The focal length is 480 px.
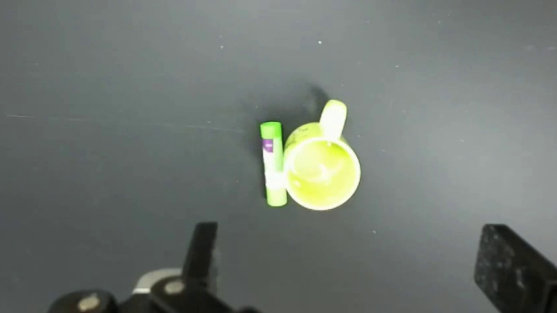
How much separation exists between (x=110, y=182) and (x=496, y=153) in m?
0.518

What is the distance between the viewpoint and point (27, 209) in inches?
26.13

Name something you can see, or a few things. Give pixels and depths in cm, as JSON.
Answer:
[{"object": "marker", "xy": [274, 162], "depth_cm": 61.8}, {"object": "mug", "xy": [324, 176], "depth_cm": 63.2}]

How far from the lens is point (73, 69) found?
2.014ft

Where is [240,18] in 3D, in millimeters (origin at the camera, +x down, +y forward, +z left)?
(-168, 599, 47)

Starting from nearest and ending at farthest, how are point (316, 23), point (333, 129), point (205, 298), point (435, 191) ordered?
point (205, 298) → point (333, 129) → point (316, 23) → point (435, 191)

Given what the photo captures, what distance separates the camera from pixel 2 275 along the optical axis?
691mm

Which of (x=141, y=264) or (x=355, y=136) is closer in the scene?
(x=355, y=136)

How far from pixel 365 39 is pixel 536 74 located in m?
0.219

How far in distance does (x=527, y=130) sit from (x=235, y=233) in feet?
1.341

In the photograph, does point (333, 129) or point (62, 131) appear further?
point (62, 131)

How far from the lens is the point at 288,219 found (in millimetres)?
668

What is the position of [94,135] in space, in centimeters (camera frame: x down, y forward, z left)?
(-2.8, 63.6, 24.5)

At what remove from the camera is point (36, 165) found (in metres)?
0.646

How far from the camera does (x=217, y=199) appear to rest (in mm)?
659

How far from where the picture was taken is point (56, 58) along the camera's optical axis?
610 mm

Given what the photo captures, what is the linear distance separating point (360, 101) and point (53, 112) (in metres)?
0.400

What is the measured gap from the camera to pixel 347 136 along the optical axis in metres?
0.638
